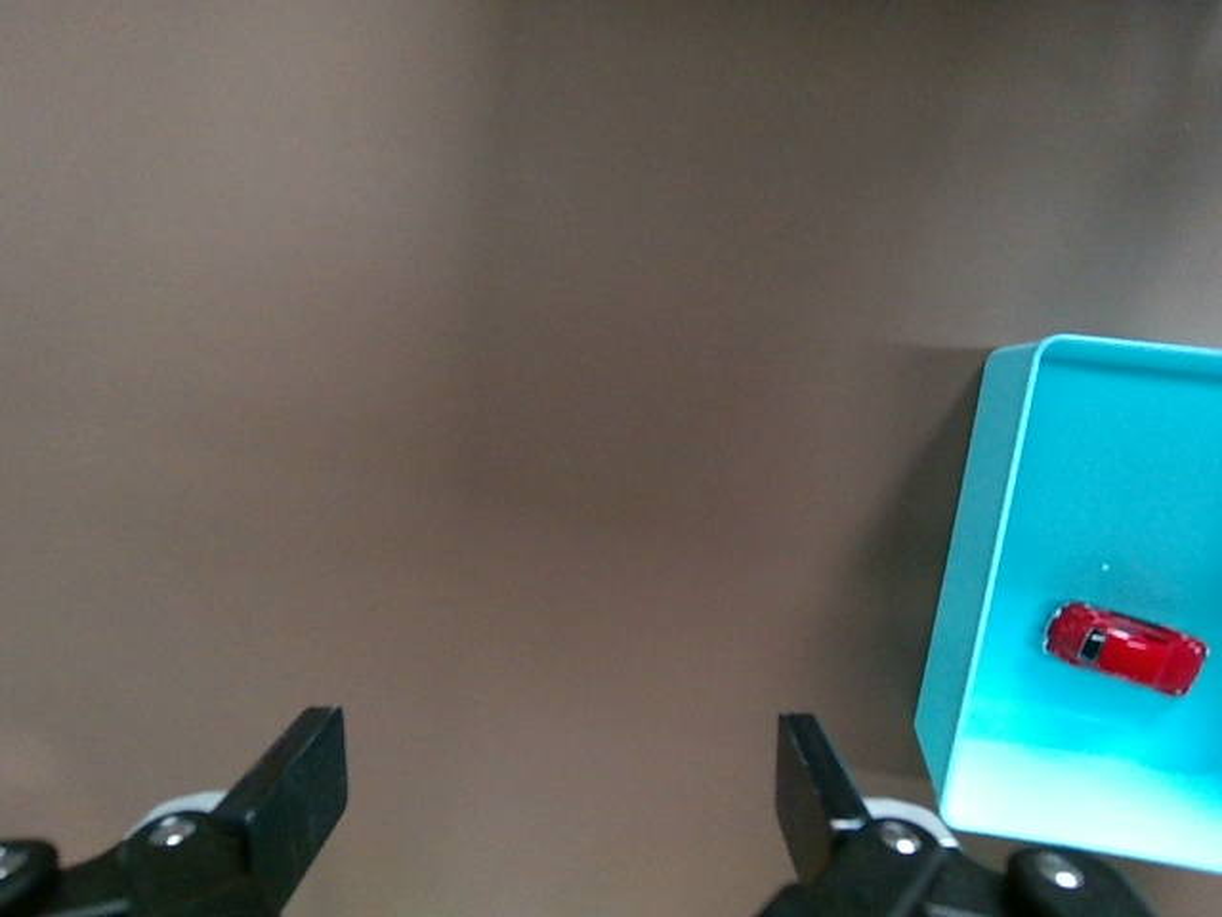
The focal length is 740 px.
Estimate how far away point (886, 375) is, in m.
0.52
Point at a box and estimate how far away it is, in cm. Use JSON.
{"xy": [970, 593], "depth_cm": 47.2}
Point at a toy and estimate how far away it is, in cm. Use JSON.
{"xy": [1125, 648], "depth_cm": 49.8}
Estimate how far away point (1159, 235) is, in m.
0.49
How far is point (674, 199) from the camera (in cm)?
51.8
